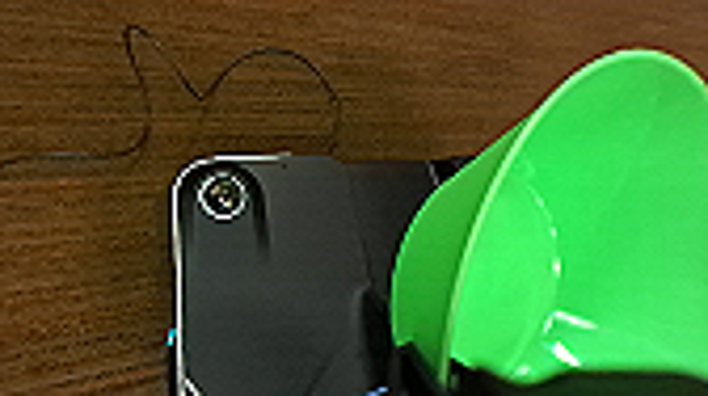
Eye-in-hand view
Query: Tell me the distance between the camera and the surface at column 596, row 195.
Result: 175 mm
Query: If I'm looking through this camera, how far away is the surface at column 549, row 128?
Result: 157 mm
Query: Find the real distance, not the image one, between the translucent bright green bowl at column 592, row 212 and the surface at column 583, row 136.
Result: 39 mm
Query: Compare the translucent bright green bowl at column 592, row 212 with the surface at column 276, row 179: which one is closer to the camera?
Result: the translucent bright green bowl at column 592, row 212
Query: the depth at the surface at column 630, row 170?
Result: 168 mm
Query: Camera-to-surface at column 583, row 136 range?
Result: 161 mm
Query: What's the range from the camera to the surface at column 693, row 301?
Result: 164 mm
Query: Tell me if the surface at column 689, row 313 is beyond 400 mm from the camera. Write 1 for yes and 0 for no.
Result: 0
